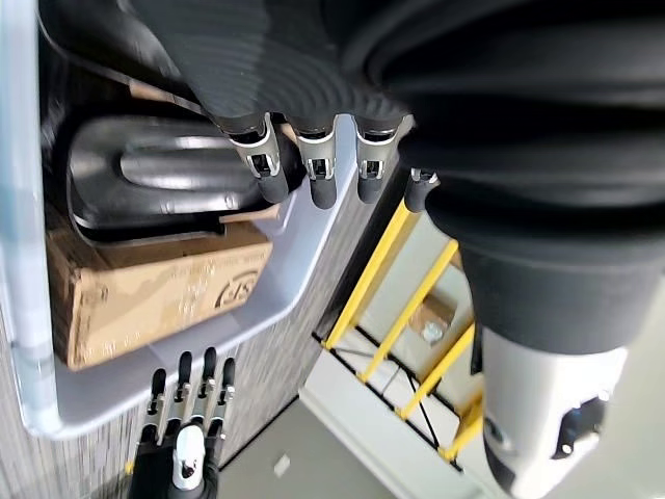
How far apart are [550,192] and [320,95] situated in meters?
0.06

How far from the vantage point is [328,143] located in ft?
0.48

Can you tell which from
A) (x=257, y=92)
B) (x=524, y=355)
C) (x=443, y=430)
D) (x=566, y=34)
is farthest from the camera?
(x=443, y=430)

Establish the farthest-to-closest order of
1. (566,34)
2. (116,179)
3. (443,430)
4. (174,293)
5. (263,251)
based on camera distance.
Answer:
(443,430) > (263,251) > (174,293) > (116,179) > (566,34)

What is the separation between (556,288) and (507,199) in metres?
0.02

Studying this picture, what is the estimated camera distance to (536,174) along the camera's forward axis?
0.05 m

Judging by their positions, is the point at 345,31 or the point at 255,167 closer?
the point at 345,31

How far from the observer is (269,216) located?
0.57 metres

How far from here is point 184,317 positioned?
480mm

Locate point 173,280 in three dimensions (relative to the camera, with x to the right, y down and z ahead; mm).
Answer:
(-218, 16, 425)

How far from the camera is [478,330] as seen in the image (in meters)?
0.07

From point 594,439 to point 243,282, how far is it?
1.695 ft

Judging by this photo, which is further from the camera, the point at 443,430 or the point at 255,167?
the point at 443,430

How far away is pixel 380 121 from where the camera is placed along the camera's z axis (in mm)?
112

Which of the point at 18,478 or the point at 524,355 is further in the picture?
the point at 18,478

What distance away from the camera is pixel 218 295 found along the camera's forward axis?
0.51m

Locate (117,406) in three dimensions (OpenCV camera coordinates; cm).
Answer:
(-26.4, 16.5, 38.9)

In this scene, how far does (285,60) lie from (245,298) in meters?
0.54

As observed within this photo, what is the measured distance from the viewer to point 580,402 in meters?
0.07

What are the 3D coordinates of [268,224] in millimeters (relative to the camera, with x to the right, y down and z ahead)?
(-128, -79, 581)

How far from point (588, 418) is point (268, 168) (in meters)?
0.14

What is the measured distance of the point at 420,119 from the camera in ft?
0.21
